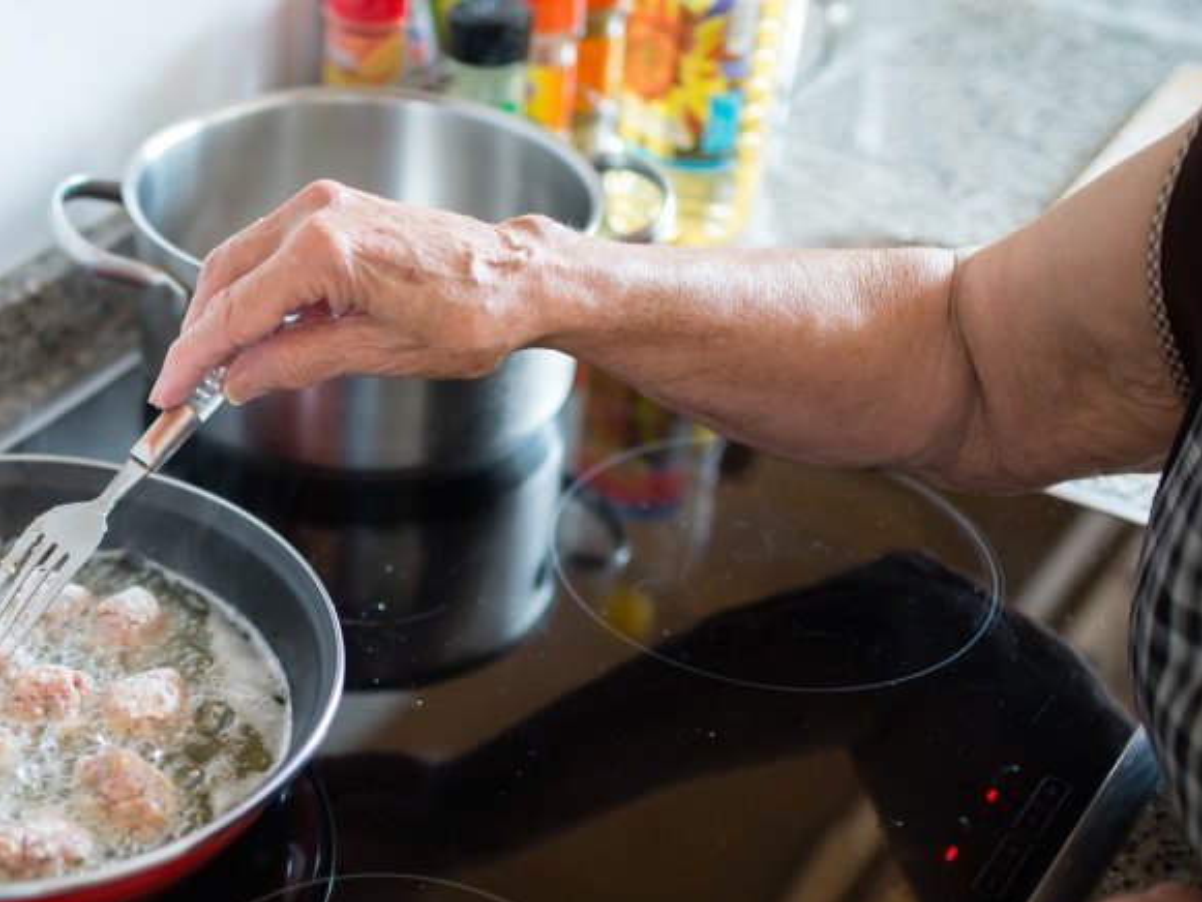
Measure the stainless steel pot @ (369, 158) to the metal fork @ (79, 526), straight line. Report lengths in cm.
32 cm.
How far is the metal fork from where the picture was taken? Report lengths in cm.
111 cm.
Camera distance of the stainless steel pot? Report lengths in cm.
134 cm.
For this image, determine the depth of the surface at (315, 460). Report lengths in cm.
125 cm.
Let me know the depth of the surface at (499, 830). Report lengths in cm.
106 cm.
Looking at this photo, what's the depth of the surface at (325, 795)? Report lengths in cm.
108 cm.
Can you tell how far the surface at (3, 737) is from the camera? Report lengths in cm.
105 cm.
